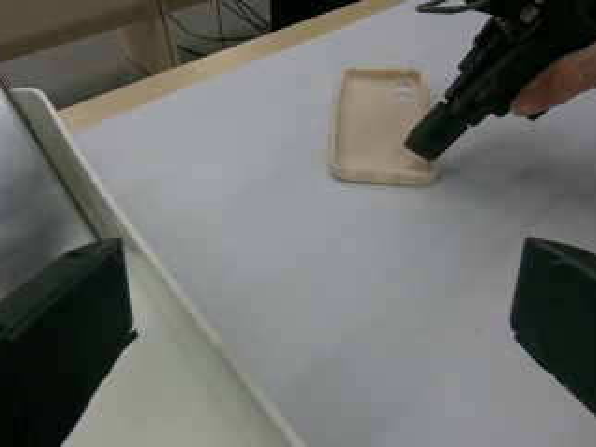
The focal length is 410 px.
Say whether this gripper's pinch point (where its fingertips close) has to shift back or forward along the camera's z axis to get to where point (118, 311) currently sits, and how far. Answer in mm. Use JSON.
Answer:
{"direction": "back", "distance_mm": 30}

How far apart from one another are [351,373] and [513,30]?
21.8cm

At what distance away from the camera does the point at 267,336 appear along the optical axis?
22.4cm

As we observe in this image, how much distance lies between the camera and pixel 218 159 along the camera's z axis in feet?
1.11

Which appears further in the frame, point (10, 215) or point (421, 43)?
point (421, 43)

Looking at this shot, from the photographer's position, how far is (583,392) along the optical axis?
7.4cm

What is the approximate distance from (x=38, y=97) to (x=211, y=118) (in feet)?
0.57

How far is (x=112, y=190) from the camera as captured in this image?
315 mm

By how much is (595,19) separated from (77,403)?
0.28 metres

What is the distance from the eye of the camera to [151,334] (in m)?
0.22

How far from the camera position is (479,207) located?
292 millimetres

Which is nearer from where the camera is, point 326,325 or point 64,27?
point 326,325

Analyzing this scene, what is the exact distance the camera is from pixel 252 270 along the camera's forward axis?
0.841ft

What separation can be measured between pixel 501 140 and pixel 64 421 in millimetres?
369

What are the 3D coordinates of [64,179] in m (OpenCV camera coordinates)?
(-0.142, -0.027, 0.241)

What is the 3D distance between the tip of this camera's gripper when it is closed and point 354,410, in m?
0.12

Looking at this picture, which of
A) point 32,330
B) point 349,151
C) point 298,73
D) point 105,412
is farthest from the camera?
point 298,73

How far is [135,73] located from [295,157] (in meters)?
1.92

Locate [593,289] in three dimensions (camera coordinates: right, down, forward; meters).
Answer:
(0.052, 0.012, 0.072)

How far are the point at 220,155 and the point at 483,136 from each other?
22.7cm

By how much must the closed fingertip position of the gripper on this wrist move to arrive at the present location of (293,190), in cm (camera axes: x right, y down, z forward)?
(-1.1, -3.2, 19.6)

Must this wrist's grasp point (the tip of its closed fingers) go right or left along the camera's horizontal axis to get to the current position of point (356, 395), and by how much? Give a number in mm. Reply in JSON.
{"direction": "right", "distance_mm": 22}

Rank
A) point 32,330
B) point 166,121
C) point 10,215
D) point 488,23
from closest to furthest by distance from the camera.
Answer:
point 32,330 < point 10,215 < point 488,23 < point 166,121

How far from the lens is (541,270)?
0.08 metres

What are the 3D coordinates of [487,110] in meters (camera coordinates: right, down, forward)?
(0.122, -0.073, 0.264)

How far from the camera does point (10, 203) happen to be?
0.23 m

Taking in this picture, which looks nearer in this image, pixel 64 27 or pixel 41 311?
pixel 41 311
